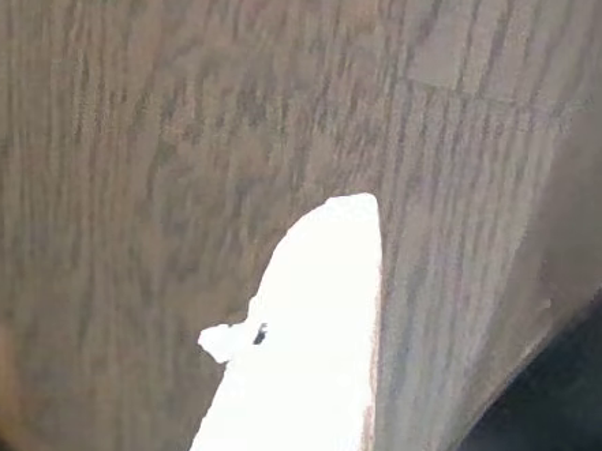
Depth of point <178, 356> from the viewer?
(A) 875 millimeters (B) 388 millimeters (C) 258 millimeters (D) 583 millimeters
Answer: D
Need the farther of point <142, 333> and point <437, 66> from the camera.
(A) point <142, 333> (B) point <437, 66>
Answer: A
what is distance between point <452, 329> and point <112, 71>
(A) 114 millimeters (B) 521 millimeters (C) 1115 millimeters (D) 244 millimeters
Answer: D
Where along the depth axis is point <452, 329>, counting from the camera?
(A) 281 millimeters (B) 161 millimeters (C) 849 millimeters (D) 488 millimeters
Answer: D
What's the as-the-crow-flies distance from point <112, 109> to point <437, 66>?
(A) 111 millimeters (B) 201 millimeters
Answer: B
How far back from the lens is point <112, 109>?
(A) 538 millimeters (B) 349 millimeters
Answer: A
